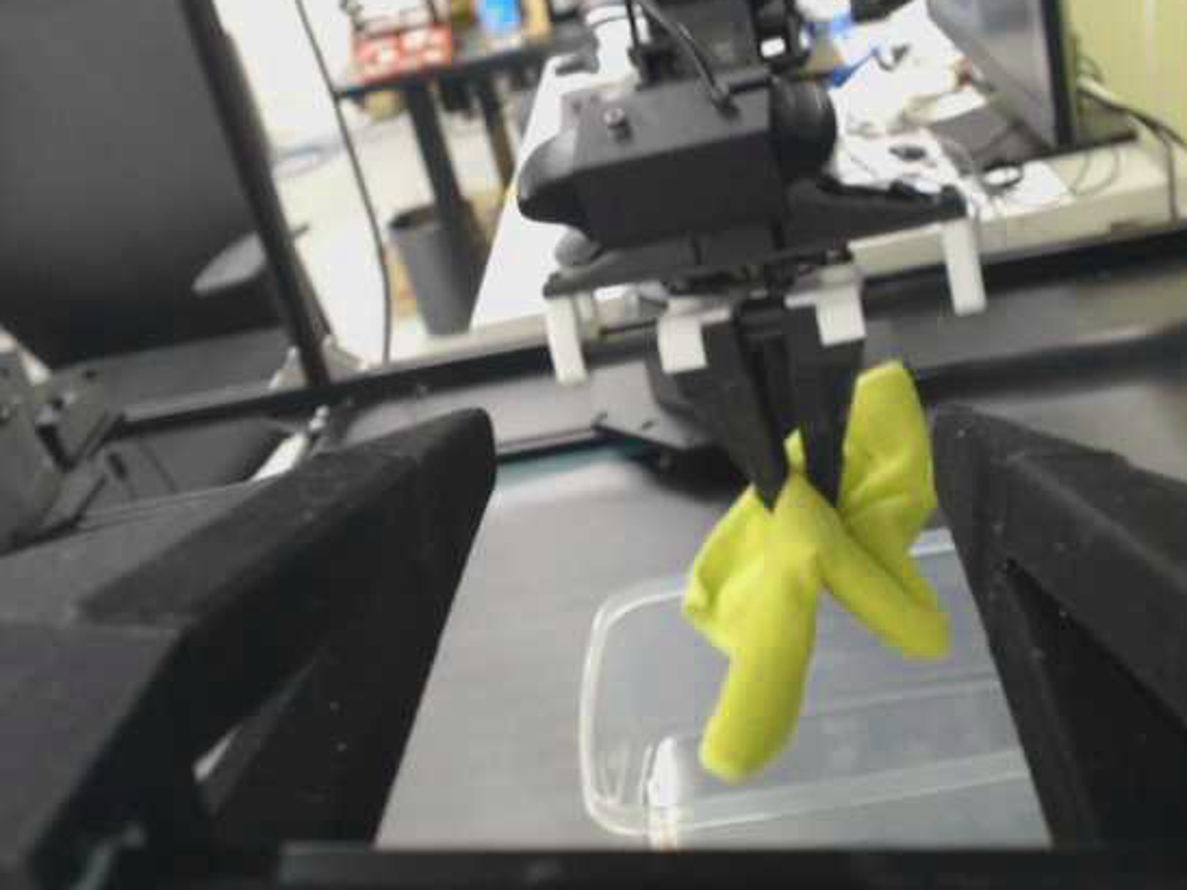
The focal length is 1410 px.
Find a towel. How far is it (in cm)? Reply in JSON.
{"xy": [812, 554], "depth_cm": 38.9}
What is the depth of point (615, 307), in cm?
91.1
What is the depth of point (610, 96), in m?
0.462
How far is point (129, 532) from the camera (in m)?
0.106
